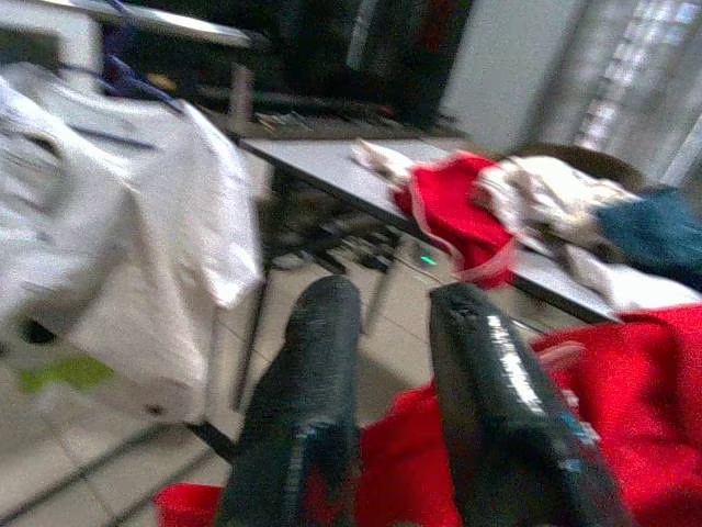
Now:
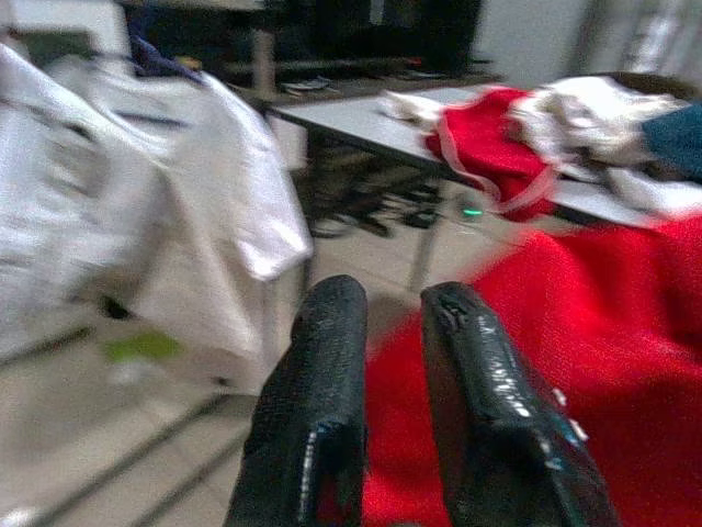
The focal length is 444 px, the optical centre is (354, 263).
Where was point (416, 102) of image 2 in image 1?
[388, 155]
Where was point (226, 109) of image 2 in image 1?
[202, 137]
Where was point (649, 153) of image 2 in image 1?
[603, 236]
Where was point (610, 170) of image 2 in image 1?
[567, 246]
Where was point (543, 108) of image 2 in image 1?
[510, 181]
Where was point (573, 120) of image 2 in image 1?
[537, 196]
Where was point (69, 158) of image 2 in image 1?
[26, 171]
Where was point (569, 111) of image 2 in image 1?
[534, 188]
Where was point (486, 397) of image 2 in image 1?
on the gripper
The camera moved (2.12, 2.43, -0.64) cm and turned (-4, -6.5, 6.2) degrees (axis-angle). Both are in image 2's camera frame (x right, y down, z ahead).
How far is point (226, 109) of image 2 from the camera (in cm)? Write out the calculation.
In image 1: (202, 137)
Lens distortion: small
Without the rotation = (202, 137) rotated by (4, 6.5, -6.2) degrees = (240, 122)
Shift in x = 240 - 226 = 14 px
Pixels from centre = 240 - 354 = -114 px
Depth = (focal length * move right - pixels from centre * move ahead) / shift = (444 * 2.12 - (-114) * (-0.64)) / 14 = (941.28 - 72.96) / 14 = 868.32 / 14 = 62.0 cm
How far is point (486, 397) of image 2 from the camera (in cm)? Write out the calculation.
In image 1: it moves with the camera, so can't triangulate
Depth by eye ~ 6.1 cm
